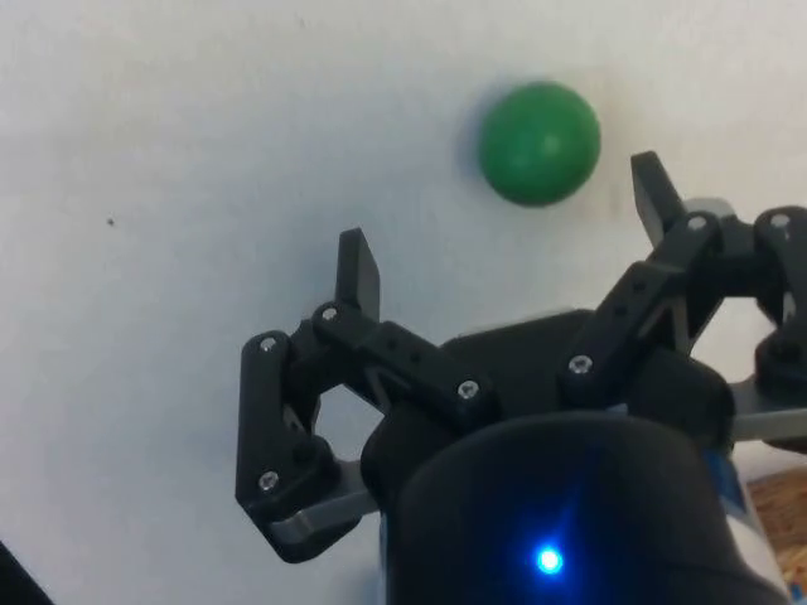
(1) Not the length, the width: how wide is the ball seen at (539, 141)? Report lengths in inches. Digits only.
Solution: 1.7
